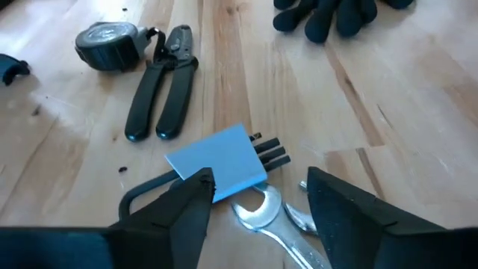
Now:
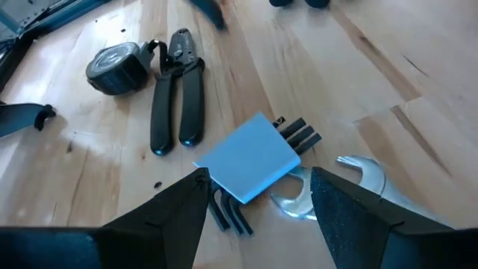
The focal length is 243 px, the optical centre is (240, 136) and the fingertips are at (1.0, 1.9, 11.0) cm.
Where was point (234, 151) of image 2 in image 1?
[207, 153]
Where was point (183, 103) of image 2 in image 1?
[168, 96]
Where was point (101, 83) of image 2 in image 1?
[90, 55]
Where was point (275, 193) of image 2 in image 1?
[236, 202]
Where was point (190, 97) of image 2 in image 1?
[177, 92]
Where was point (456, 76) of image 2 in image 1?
[415, 135]
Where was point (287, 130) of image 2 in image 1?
[261, 146]
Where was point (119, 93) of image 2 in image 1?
[105, 70]
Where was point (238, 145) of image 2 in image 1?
[212, 149]
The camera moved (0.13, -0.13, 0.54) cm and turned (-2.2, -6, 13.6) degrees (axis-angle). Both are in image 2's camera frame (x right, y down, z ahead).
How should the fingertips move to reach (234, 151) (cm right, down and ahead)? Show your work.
In image 1: (207, 153)
Lens distortion: small
Without the rotation = (207, 153) rotated by (2.2, 6, -13.6) degrees = (236, 148)
Shift in y = 148 − 151 = -3 px, too small to triangulate
Depth ≈ 14.9 cm
Right of the camera = (x − centre x) × depth ÷ focal length = (234 − 240) × 14.9 ÷ 243 = -0.4 cm
Down from the camera = (y − centre y) × depth ÷ focal length = (151 − 136) × 14.9 ÷ 243 = 0.9 cm
From the fingertips = (right, down, depth) − fingertips = (-0.4, 0.9, 14.9) − (1.0, 1.9, 11.0) = (-1.4, -1.0, 3.9) cm
Between the fingers? no
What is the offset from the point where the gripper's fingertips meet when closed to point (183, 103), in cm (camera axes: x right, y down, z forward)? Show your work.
In image 1: (168, 96)
Lens distortion: small
Without the rotation = (168, 96) rotated by (2.2, 6, -13.6) degrees = (186, 102)
Shift in x = 186 − 183 = 3 px, too small to triangulate
Depth ≈ 20.5 cm
Right of the camera = (x − centre x) × depth ÷ focal length = (183 − 240) × 20.5 ÷ 243 = -4.8 cm
Down from the camera = (y − centre y) × depth ÷ focal length = (103 − 136) × 20.5 ÷ 243 = -2.8 cm
From the fingertips = (right, down, depth) − fingertips = (-4.8, -2.8, 20.5) − (1.0, 1.9, 11.0) = (-5.8, -4.7, 9.5) cm
Between the fingers? no
